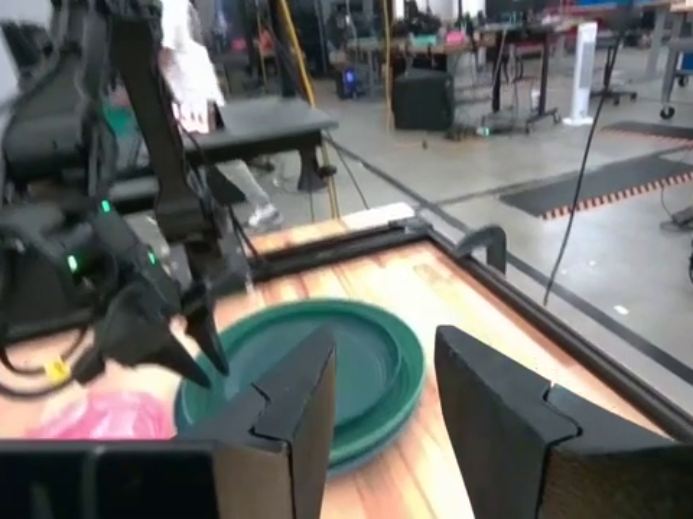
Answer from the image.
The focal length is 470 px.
[request] What distance separates the spot at (273,193) from the camera, in metres? Number only.
[reply] 3.40
[request] Is the spot at (85,485) further back in the scene than the spot at (494,48)? Answer yes or no.
[reply] No.
[request] The spot at (85,485) and the spot at (337,136): distance, in metres? Number only.
[reply] 4.90
[request] How far off is the spot at (127,362) from whoever took this picture, in metres? Number only.
[reply] 0.40
